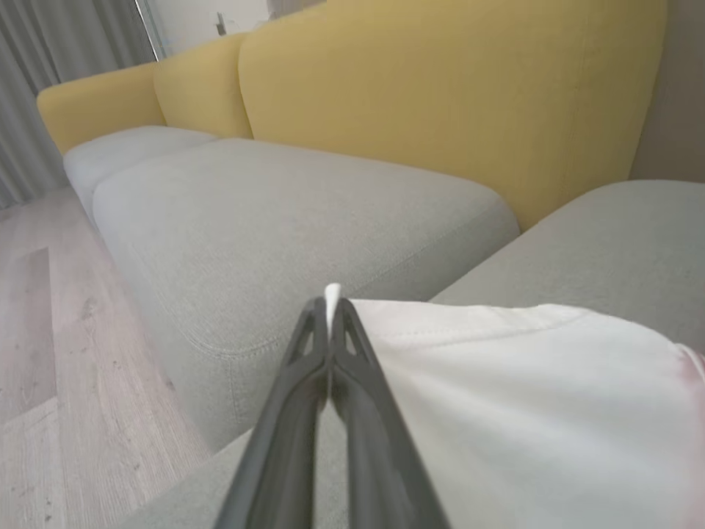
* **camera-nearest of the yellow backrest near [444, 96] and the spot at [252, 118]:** the yellow backrest near [444, 96]
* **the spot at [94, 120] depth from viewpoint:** 198.3 centimetres
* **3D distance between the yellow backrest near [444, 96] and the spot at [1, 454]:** 115.5 centimetres
